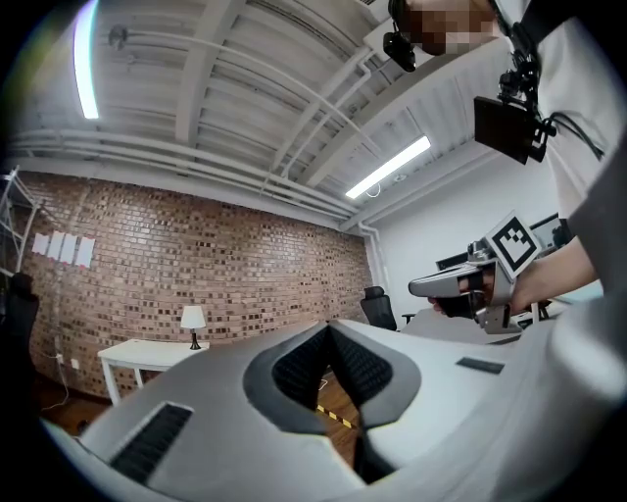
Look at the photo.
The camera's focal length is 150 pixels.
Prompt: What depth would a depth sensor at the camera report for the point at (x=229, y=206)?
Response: 1.63 m.

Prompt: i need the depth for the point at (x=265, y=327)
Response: 1.47 m.

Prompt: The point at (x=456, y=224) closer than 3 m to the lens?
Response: Yes.

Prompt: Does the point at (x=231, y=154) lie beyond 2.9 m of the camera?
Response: No.

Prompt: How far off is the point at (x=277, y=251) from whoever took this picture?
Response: 1.89 m.

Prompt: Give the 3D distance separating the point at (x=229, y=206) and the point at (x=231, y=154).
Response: 0.68 m.

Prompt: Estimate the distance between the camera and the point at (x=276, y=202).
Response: 2.11 m.

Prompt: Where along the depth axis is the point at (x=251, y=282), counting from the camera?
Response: 1.55 m.

